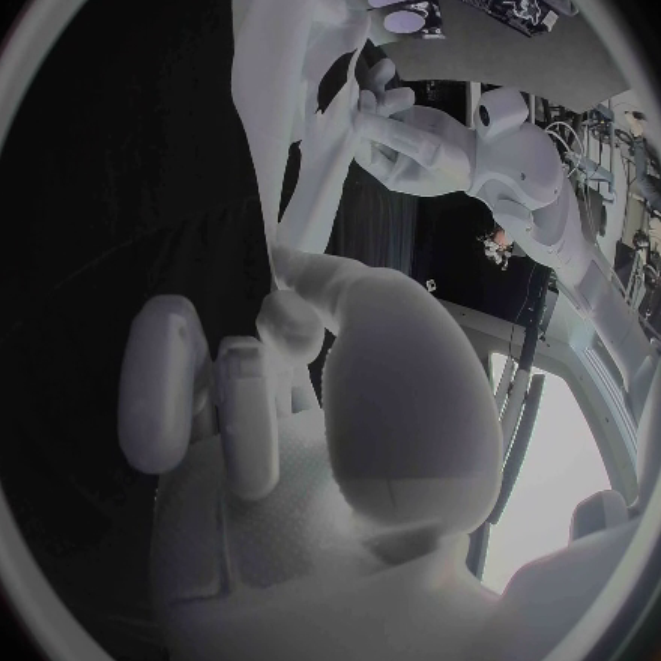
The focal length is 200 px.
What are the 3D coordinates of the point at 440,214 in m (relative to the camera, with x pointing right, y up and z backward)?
(1.464, 1.208, -2.261)

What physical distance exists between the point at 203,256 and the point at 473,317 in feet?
10.188

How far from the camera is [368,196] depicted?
1106 millimetres

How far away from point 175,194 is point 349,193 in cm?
80.5

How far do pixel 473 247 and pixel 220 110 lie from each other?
2.885 m

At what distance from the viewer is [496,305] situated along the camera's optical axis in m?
2.299

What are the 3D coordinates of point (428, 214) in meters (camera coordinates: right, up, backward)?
(1.332, 1.236, -2.356)

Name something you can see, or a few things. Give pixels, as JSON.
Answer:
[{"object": "mask", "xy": [268, 81]}]

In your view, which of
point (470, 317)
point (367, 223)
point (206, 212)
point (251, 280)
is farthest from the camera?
point (470, 317)

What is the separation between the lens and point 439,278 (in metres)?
2.711

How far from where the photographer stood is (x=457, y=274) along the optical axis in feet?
8.227

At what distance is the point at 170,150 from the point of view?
283 millimetres

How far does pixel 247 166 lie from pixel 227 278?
26.0 centimetres

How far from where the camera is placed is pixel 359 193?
1.011m

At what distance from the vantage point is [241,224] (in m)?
0.497

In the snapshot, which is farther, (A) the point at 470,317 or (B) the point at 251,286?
(A) the point at 470,317

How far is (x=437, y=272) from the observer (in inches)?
105.62
